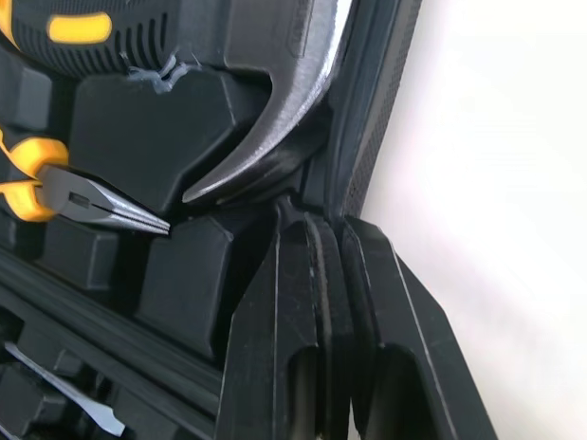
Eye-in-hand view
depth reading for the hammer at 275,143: 9.6 cm.
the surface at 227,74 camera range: 10.3 cm.
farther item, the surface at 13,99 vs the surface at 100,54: The surface at 13,99.
